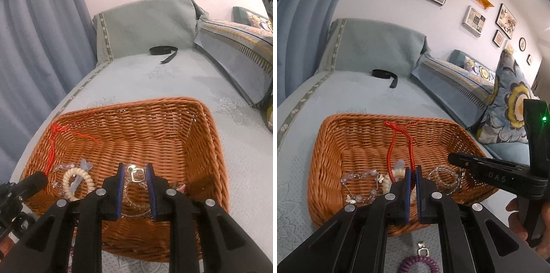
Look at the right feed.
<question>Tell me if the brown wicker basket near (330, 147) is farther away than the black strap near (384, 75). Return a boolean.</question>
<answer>False</answer>
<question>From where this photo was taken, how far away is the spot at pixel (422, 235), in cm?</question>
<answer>14 cm.</answer>
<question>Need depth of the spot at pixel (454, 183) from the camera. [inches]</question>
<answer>8 in.</answer>
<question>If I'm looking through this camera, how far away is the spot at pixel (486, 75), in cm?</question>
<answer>110 cm.</answer>
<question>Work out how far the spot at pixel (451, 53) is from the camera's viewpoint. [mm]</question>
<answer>1158 mm.</answer>
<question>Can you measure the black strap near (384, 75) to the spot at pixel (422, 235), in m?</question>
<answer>0.89 m.</answer>
